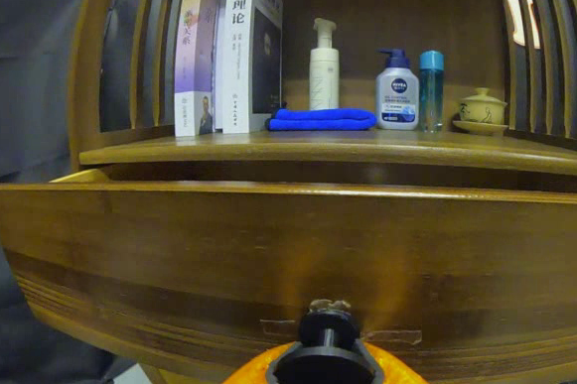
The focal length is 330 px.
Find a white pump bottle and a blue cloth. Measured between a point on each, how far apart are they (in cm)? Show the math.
White pump bottle: pixel (324, 58), depth ≈ 41.4 cm
Blue cloth: pixel (329, 119), depth ≈ 39.2 cm
Offset in the image plane ≈ 12.2 cm
Depth offset = 41.4 - 39.2 = 2.2 cm
Distance = √(offset in the image plane² + depth offset²) = √(12.2² + 2.2²) = 12.4 cm
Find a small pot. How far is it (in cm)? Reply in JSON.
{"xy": [479, 107], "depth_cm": 42.2}
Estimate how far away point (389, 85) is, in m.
0.415
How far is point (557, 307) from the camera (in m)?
0.124
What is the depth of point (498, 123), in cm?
42.7
